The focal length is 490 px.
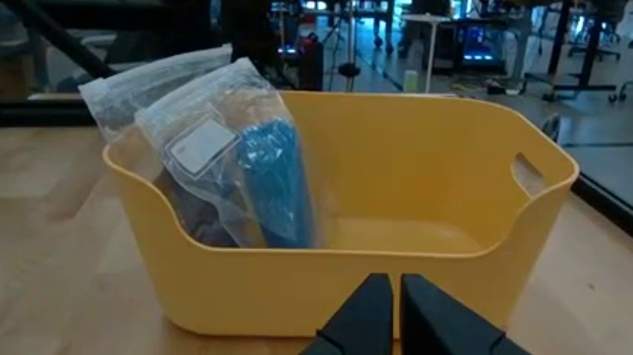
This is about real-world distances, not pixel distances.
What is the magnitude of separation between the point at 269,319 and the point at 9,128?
1.867 feet

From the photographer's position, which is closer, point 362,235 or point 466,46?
point 362,235

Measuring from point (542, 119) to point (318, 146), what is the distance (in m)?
3.51

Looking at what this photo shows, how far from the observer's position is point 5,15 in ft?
2.27

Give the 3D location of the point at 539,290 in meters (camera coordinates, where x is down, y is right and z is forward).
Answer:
(0.086, 0.170, 0.360)

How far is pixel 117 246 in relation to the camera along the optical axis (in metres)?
0.41

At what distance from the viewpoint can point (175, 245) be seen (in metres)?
0.28

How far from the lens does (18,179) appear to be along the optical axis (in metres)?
0.53

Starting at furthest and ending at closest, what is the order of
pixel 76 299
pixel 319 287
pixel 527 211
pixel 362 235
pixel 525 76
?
1. pixel 525 76
2. pixel 362 235
3. pixel 76 299
4. pixel 319 287
5. pixel 527 211

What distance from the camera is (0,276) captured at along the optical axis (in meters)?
0.37

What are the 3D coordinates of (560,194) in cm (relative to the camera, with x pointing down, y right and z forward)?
(0.9, 13.3, 25.9)

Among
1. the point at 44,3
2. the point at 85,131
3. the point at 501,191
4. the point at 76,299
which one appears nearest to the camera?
the point at 76,299

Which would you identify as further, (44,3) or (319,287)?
(44,3)

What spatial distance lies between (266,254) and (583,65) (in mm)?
4768

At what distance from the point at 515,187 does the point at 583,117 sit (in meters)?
3.72

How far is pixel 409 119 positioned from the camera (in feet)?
1.36

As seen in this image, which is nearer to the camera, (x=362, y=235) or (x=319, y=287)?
(x=319, y=287)

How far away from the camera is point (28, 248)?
41.0 centimetres

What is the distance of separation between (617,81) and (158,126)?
16.380 feet

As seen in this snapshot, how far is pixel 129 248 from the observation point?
1.351ft

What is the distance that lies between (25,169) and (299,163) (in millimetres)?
362

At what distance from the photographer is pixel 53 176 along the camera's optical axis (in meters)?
0.54

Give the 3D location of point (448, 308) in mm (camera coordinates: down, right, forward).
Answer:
(23, 23, 82)
